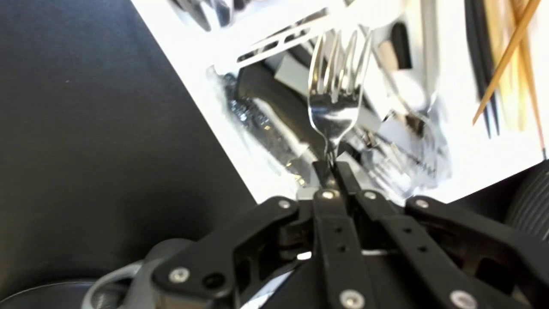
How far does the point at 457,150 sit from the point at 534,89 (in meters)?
0.081

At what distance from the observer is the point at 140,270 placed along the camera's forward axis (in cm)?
30.8

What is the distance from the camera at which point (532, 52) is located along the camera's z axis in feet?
0.850

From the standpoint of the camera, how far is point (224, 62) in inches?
8.43

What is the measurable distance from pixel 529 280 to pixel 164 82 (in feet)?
0.821

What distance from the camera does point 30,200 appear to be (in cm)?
29.4

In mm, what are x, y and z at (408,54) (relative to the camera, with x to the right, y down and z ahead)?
(109, -84, 261)

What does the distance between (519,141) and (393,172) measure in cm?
13.1

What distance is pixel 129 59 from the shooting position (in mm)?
241

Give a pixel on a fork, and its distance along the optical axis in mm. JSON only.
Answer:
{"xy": [336, 108], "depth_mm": 158}

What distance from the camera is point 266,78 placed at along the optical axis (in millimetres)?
229

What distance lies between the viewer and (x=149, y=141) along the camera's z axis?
28.1 centimetres

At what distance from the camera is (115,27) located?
0.228 m

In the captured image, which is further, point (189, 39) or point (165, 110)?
point (165, 110)

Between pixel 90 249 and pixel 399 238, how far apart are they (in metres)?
0.348

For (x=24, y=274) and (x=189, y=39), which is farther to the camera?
(x=24, y=274)

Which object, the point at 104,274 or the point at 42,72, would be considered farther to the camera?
the point at 104,274

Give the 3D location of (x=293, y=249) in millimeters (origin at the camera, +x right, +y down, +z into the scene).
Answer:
(7, 37, 124)
